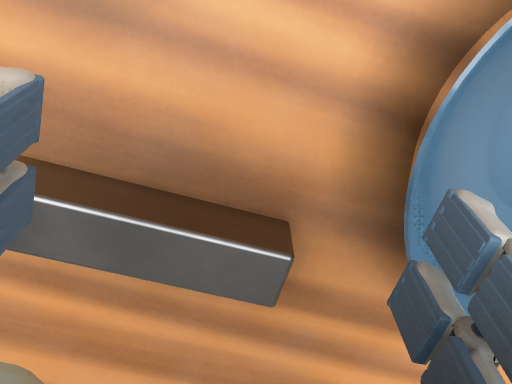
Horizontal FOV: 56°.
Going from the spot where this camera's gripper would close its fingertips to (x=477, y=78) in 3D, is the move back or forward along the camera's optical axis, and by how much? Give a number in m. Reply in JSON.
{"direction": "forward", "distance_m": 0.061}

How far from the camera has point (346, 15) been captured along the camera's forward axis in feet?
0.696

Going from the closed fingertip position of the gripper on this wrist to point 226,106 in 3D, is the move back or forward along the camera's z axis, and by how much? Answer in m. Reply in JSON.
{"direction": "forward", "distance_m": 0.082}

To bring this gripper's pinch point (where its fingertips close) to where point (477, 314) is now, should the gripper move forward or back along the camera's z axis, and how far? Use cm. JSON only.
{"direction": "back", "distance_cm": 2.9}

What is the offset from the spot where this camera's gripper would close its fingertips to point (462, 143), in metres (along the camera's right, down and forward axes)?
(0.104, -0.027, 0.080)

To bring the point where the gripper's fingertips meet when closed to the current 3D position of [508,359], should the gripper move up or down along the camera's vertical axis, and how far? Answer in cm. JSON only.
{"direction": "down", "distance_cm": 3.4}

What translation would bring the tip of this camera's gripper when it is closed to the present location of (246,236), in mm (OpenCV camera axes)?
(1, 18, 86)

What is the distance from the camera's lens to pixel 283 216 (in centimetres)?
26.1

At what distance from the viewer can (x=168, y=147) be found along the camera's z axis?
0.241 meters

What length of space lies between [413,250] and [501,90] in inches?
3.36

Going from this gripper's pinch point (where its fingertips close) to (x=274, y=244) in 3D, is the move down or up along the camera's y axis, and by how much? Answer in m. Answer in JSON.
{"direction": "down", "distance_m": 0.022}

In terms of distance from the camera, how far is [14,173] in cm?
13.3

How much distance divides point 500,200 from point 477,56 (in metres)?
0.113

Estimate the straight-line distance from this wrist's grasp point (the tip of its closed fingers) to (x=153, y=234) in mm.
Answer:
88

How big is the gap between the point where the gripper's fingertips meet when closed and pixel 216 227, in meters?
0.087

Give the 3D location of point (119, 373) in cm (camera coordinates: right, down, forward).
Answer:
(-9.0, 12.0, 31.7)

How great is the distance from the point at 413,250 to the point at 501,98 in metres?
0.084

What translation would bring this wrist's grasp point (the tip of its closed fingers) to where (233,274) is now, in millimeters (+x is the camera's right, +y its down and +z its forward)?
(-5, 37, 87)

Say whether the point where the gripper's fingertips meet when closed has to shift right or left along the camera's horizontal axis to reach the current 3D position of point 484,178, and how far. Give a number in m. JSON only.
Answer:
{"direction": "right", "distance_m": 0.121}

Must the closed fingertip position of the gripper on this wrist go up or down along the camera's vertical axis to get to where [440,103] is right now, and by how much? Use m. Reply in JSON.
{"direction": "up", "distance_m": 0.036}
